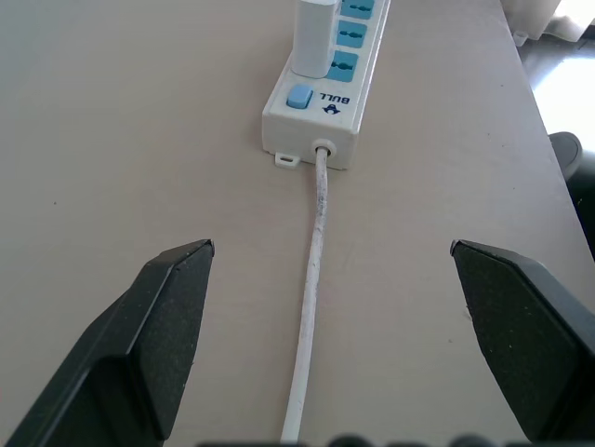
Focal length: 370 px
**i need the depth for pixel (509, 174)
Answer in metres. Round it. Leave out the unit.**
0.24

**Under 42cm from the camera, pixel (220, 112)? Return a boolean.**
True

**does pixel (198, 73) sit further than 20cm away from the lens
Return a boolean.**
True

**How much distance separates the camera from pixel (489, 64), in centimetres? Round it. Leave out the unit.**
32

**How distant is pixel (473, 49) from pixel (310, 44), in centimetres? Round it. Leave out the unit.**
20

